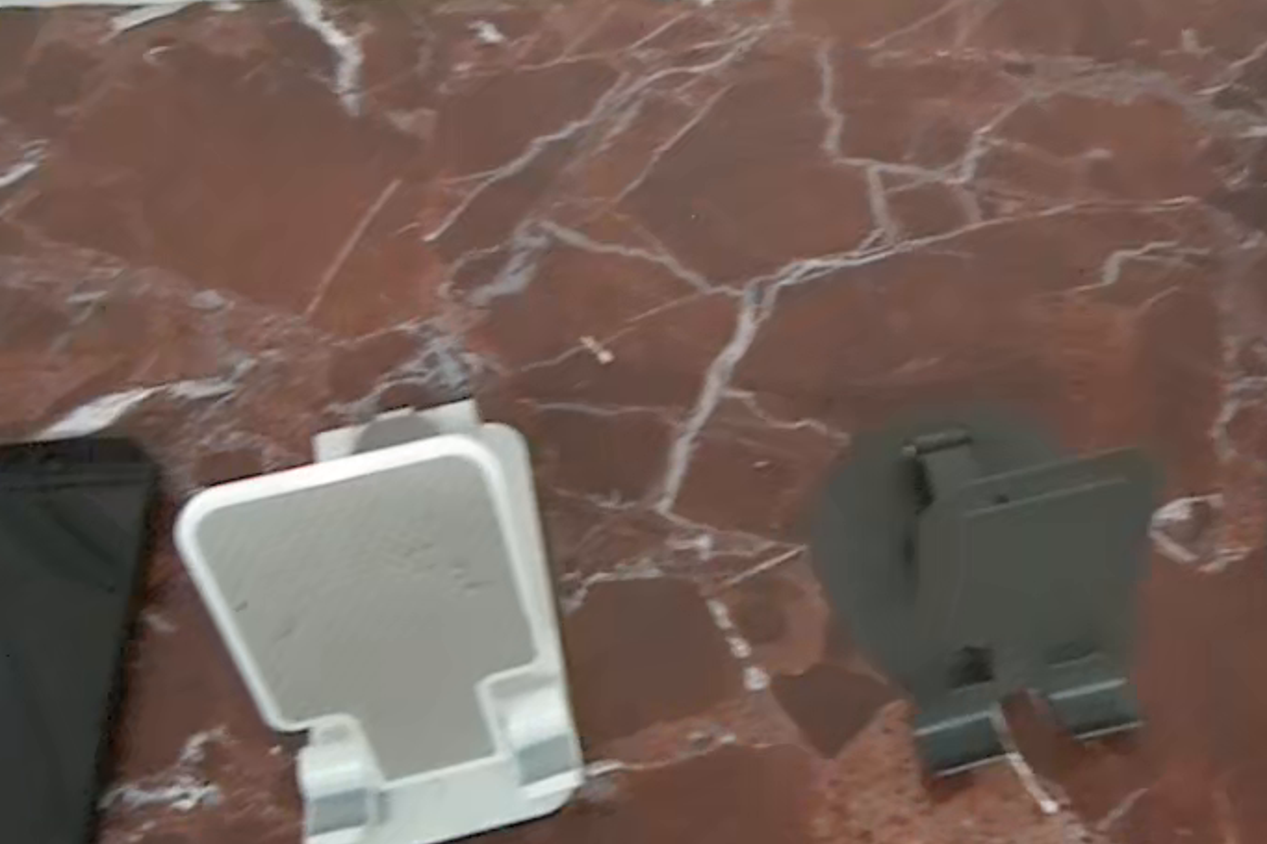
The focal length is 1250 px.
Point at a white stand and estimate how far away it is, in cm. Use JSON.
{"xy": [371, 574], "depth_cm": 26.7}
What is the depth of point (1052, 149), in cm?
42.5
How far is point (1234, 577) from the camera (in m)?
0.346
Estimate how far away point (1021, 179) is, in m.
0.419
